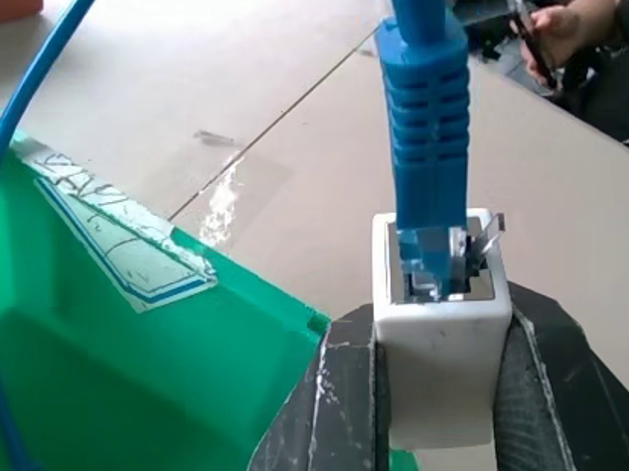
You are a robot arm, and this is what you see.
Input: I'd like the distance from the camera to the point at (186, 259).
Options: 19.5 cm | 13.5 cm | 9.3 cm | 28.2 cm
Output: 19.5 cm
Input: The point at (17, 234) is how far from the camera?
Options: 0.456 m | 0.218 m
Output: 0.218 m
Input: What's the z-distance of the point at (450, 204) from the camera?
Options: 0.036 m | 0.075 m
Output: 0.075 m
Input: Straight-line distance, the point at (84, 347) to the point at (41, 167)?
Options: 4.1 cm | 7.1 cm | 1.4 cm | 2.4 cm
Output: 7.1 cm
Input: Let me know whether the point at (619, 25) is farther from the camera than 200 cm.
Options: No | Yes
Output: No
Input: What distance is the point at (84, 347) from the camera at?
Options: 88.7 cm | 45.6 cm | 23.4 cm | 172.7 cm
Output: 23.4 cm
